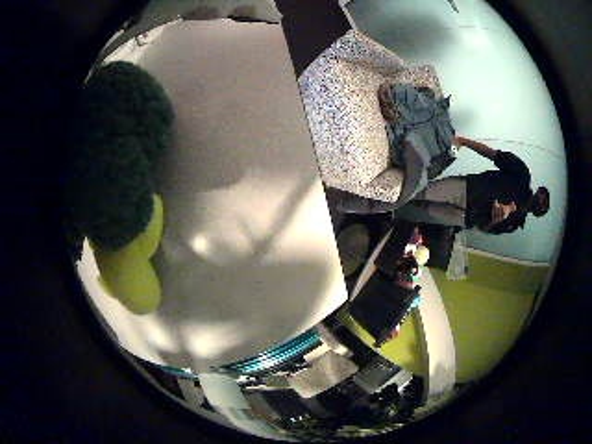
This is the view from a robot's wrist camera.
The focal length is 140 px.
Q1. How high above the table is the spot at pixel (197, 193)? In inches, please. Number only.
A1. 0.0

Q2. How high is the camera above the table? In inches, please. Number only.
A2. 4.1

